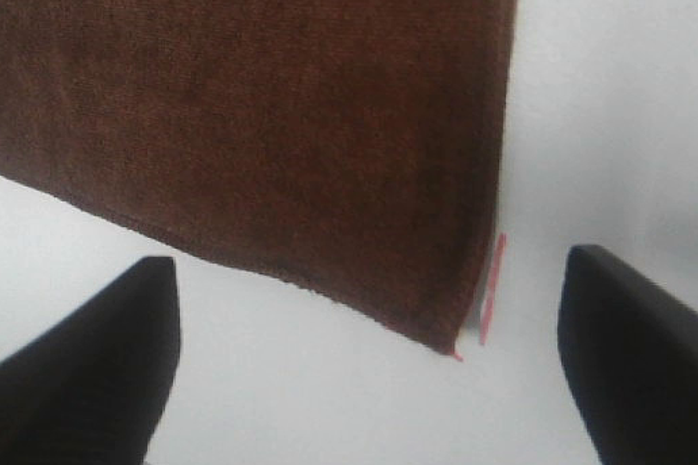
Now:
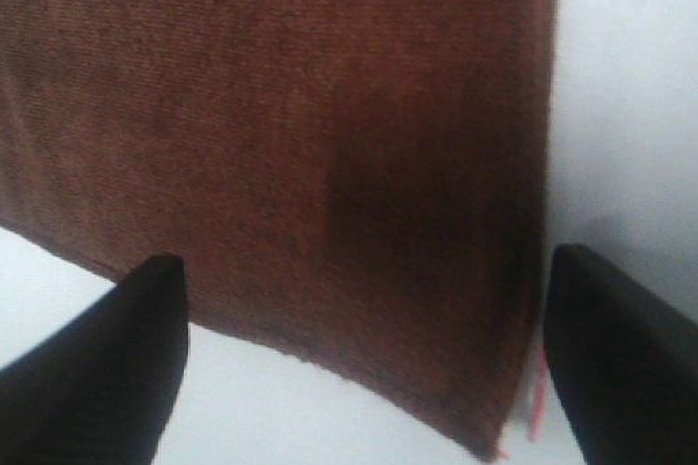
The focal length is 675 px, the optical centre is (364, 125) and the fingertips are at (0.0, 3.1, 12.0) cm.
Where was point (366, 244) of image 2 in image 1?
[359, 189]
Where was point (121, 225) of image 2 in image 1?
[147, 181]
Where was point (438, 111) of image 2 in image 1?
[423, 80]
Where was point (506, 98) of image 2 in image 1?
[476, 69]
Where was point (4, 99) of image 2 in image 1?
[51, 74]
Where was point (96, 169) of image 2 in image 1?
[130, 133]
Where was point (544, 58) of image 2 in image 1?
[505, 39]
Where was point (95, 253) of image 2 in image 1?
[121, 207]
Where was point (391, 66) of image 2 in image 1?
[388, 45]
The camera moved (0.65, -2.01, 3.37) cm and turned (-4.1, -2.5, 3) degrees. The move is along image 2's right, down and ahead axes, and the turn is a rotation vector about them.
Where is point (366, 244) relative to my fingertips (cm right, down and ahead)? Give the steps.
Same point in image 1: (359, 189)
Lens distortion: small
Without the rotation = (359, 189) rotated by (4.1, 2.5, -3) degrees = (391, 140)
Shift in y = 140 - 244 = -104 px
Pixels from centre = 140 - 125 = 15 px
Depth = (focal length * move down - pixels from centre * move ahead) / shift = (675 * (-2.01) - 15 * 3.37) / (-104) = (-1356.75 - 50.55) / (-104) = -1407.3 / (-104) = 13.5 cm
Right of the camera = (x - centre x) * depth / focal length = (366 - 364) * 13.5 / 675 = 0.0 cm
Down from the camera = (y - centre y) * depth / focal length = (244 - 125) * 13.5 / 675 = 2.4 cm
From the fingertips = (right, down, depth) - fingertips = (0.0, 2.4, 13.5) - (0.0, 3.1, 12.0) = (0.0, -0.7, 1.5) cm
Between the fingers? no
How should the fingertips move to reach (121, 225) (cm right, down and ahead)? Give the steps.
Same point in image 1: (147, 181)
Lens distortion: small
Without the rotation = (147, 181) rotated by (4.1, 2.5, -3) degrees = (182, 142)
Shift in y = 142 - 225 = -83 px
Pixels from centre = 142 - 125 = 17 px
Depth = (focal length * move down - pixels from centre * move ahead) / shift = (675 * (-2.01) - 17 * 3.37) / (-83) = (-1356.75 - 57.29) / (-83) = -1414.04 / (-83) = 17.0 cm
Right of the camera = (x - centre x) * depth / focal length = (121 - 364) * 17.0 / 675 = -6.1 cm
Down from the camera = (y - centre y) * depth / focal length = (225 - 125) * 17.0 / 675 = 2.5 cm
From the fingertips = (right, down, depth) - fingertips = (-6.1, 2.5, 17.0) - (0.0, 3.1, 12.0) = (-6.1, -0.6, 5.0) cm
Between the fingers? no
